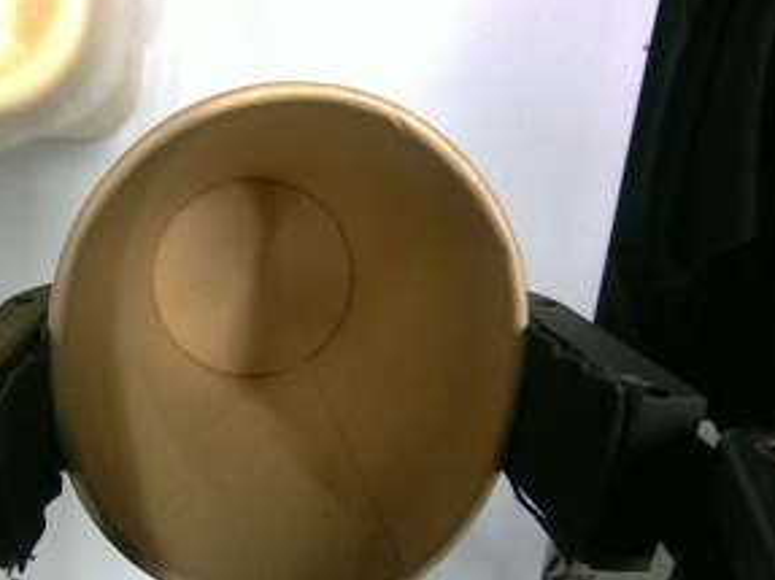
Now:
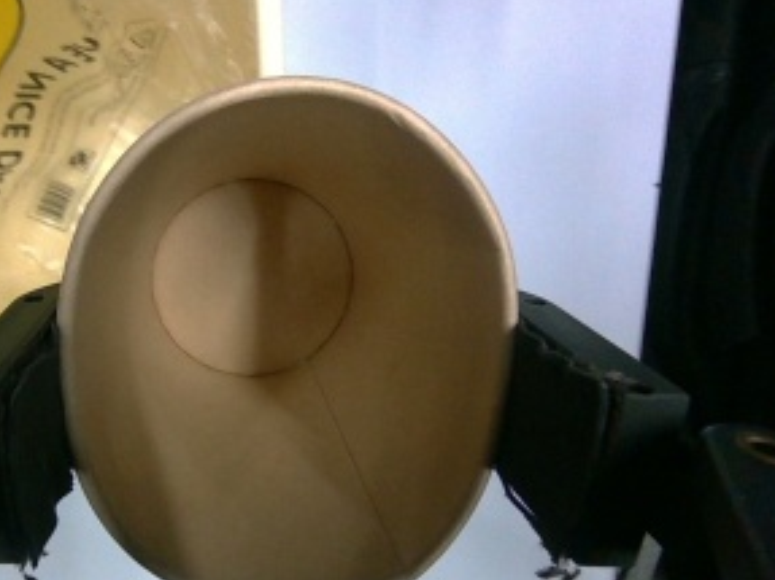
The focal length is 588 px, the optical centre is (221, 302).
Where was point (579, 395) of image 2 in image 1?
on the gripper
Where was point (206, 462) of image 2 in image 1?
moved
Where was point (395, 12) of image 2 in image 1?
out of view
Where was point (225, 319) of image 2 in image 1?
moved
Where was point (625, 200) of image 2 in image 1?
[607, 60]
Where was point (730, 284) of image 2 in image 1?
[722, 173]
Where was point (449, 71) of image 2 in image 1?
out of view
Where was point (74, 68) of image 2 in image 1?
out of view
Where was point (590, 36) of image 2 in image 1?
out of view
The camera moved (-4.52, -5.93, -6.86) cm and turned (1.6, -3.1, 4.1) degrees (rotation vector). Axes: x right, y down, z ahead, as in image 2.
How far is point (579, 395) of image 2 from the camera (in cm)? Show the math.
Match in image 1: it moves with the camera, so can't triangulate
Depth ≈ 7.0 cm
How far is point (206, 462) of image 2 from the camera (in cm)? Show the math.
Match in image 1: it moved, so can't triangulate
Depth ≈ 10.9 cm
